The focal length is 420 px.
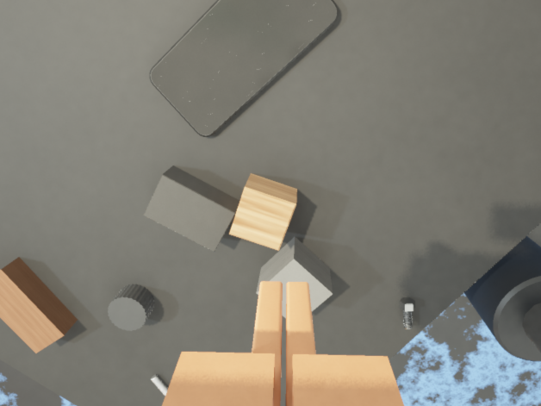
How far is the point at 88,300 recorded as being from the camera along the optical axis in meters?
0.416

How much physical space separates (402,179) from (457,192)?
4.8 cm

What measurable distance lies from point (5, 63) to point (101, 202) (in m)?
0.136

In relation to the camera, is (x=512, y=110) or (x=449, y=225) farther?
(x=449, y=225)

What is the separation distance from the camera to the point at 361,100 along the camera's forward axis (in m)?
0.335

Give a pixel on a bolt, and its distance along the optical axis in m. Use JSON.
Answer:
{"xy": [407, 310], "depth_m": 0.380}

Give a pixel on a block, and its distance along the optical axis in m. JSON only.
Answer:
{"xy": [264, 211], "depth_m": 0.326}

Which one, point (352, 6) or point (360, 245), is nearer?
point (352, 6)

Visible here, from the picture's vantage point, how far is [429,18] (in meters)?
0.312

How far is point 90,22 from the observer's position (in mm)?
330

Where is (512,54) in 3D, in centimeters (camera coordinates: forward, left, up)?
(31.6, -18.3, 11.2)

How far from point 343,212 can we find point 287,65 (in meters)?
0.133

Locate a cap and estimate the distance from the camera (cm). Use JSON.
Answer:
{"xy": [131, 307], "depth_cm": 38.7}

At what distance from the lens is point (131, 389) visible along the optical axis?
449 mm

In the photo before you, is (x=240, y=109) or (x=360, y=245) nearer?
(x=240, y=109)

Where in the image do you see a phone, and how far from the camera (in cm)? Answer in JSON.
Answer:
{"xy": [237, 54], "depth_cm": 32.2}

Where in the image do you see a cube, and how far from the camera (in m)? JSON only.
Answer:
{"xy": [298, 269], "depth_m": 0.338}

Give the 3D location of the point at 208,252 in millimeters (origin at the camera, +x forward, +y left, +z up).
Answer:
(389, 58, -46)

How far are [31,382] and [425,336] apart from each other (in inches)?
48.33

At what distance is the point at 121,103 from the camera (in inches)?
13.75

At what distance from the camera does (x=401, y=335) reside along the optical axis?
15.87 inches

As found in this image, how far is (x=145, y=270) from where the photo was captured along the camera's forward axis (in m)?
0.400
